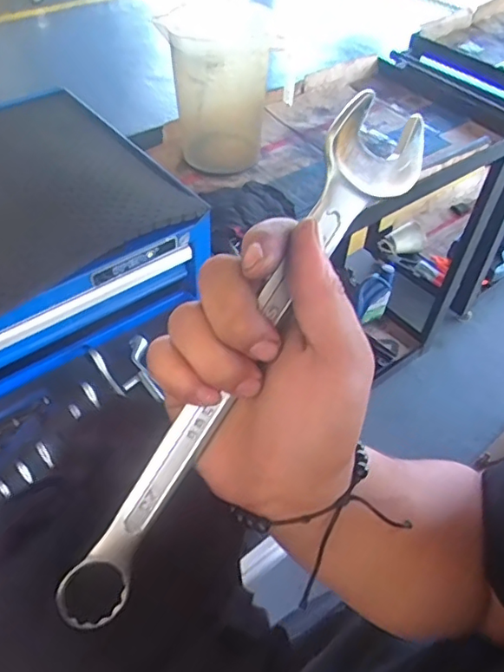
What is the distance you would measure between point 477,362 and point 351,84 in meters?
1.002

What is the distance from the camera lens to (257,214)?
38.35 inches

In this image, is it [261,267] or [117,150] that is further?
[117,150]

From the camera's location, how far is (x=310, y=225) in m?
0.228

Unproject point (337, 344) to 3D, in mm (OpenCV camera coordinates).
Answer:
(34, 3, 226)

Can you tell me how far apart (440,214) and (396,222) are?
24.9 centimetres

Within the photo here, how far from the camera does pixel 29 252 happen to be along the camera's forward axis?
69.9 centimetres

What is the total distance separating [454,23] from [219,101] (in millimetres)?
938

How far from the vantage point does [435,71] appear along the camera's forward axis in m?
1.401

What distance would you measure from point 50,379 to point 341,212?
0.650 m

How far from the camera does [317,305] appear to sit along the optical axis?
0.748 ft

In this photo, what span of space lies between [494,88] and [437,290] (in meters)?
0.730

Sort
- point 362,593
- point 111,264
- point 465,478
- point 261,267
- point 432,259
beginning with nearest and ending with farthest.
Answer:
point 261,267 → point 362,593 → point 465,478 → point 111,264 → point 432,259

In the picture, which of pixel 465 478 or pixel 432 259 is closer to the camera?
pixel 465 478

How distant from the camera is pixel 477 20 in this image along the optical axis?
63.27 inches

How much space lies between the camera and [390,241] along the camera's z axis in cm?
197.3

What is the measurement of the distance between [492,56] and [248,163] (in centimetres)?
90.1

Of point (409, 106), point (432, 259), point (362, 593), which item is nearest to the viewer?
point (362, 593)

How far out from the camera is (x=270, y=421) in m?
0.232

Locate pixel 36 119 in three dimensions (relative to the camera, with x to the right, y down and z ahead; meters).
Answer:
(-0.338, -0.341, 0.862)

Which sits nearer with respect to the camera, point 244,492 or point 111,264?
point 244,492

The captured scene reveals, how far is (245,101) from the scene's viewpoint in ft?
3.293

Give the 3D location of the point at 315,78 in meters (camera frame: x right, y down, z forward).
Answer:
(0.151, -0.612, 1.299)
